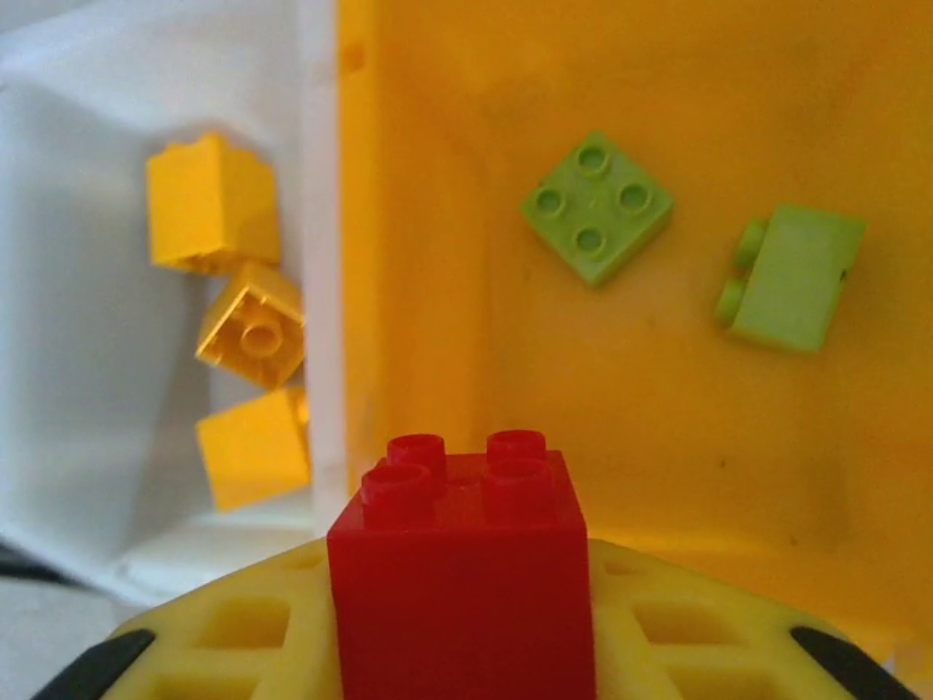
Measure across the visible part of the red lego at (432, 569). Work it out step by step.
Real size ≈ 2.9 cm
Edges: (329, 574), (587, 563)
Size in the image = √((587 - 329)² + (574 - 563)²) = 258 px
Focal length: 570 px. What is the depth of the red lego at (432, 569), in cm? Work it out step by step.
Depth = focal length · real size / size in the image = 570 · 2.9 / 258 = 6.4 cm
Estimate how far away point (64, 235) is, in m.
0.188
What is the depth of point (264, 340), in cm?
20.1
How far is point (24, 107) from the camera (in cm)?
17.4
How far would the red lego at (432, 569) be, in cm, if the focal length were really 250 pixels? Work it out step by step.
Depth = focal length · real size / size in the image = 250 · 2.9 / 258 = 2.8 cm
